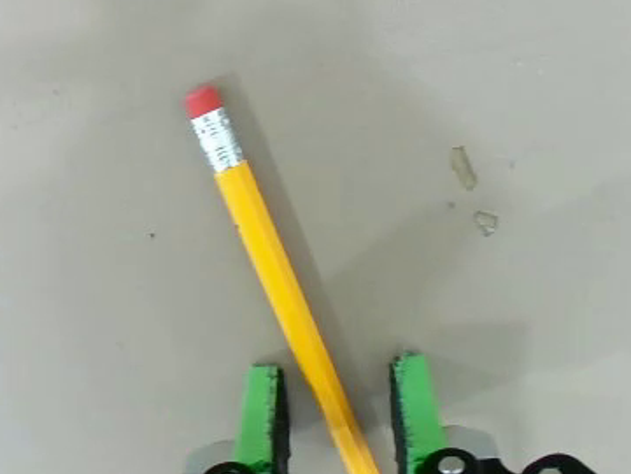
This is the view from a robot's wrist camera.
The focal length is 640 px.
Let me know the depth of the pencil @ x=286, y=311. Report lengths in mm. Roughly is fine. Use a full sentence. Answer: In camera coordinates, the pencil @ x=286, y=311 has a depth of 144mm.
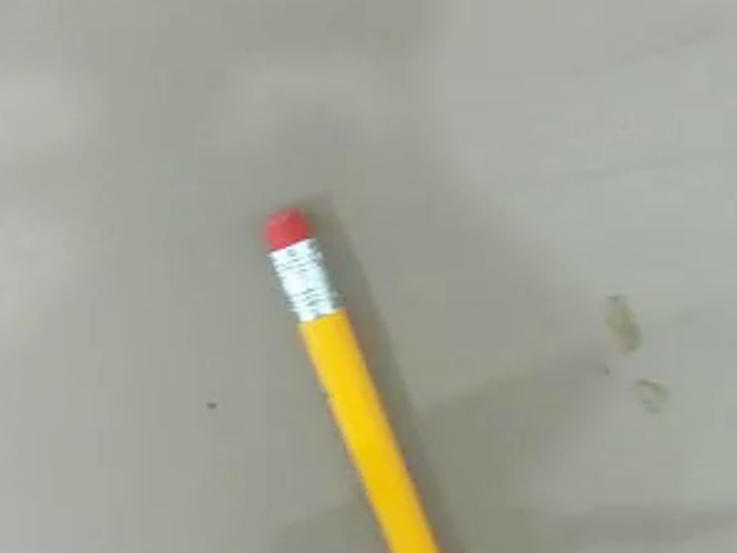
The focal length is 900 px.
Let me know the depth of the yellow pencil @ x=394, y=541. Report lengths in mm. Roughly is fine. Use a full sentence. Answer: In camera coordinates, the yellow pencil @ x=394, y=541 has a depth of 152mm.
